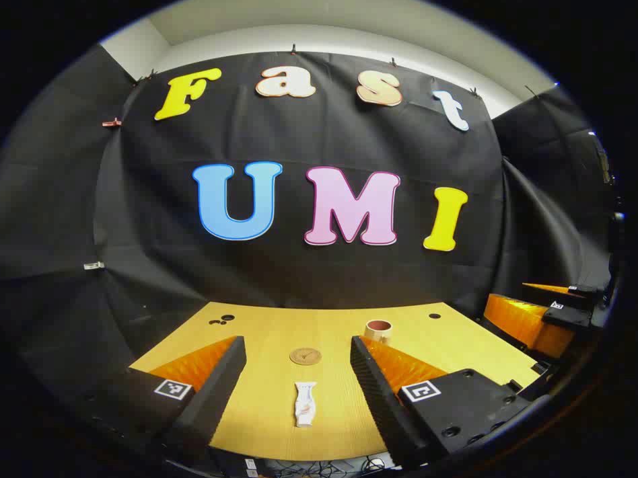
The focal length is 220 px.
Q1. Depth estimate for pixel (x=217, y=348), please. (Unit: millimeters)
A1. 115 mm.

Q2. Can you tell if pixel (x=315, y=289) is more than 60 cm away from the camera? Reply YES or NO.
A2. YES.

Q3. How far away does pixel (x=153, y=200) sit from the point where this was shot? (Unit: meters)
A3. 0.674 m.

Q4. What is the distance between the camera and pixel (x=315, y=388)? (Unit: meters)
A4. 0.386 m.

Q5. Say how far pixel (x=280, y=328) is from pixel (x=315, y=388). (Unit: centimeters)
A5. 32.5 cm.

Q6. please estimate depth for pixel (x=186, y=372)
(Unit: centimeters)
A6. 8.0 cm.

